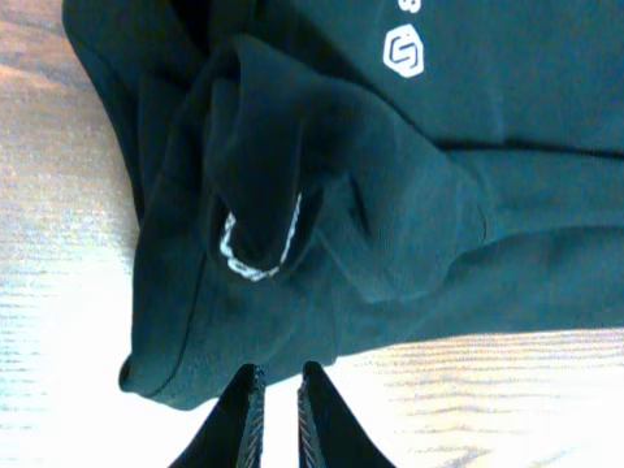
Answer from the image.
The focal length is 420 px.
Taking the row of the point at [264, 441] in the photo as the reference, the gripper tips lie above it.
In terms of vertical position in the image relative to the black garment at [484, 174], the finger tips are further down.
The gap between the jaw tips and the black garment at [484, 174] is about 16.1 centimeters.
